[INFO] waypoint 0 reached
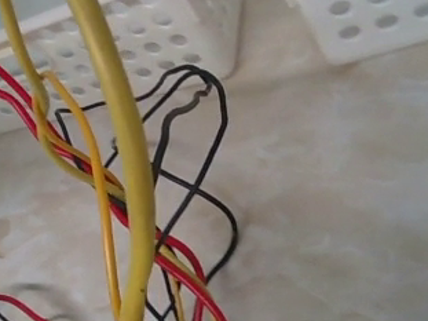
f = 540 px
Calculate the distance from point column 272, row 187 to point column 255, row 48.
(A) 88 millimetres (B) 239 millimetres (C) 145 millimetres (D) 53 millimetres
A
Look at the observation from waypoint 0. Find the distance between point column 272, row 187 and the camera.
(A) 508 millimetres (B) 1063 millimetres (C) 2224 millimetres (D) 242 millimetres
D
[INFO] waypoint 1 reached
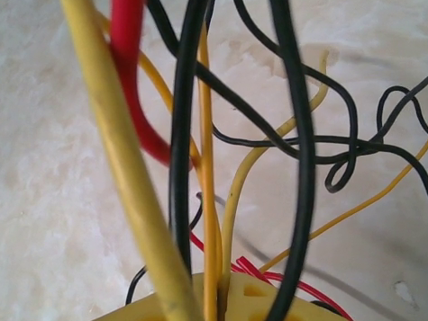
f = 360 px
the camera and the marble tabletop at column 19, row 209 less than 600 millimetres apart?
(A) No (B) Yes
B
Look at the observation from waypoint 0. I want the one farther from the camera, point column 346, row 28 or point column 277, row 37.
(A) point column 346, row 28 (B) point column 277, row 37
B
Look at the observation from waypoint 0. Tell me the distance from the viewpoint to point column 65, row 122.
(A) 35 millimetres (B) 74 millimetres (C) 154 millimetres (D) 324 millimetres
D
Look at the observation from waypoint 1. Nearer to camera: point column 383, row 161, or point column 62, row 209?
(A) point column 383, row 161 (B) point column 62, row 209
A
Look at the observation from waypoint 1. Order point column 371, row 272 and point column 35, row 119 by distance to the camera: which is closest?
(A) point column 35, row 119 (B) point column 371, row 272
B
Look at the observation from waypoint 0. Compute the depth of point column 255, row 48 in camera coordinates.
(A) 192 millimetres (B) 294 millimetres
B
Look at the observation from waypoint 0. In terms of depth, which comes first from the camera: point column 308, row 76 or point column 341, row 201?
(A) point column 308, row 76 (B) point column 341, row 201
B
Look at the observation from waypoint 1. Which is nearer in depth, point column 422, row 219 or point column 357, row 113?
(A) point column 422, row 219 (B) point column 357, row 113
A
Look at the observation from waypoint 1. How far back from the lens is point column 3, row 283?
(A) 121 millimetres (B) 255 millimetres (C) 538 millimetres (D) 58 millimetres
B
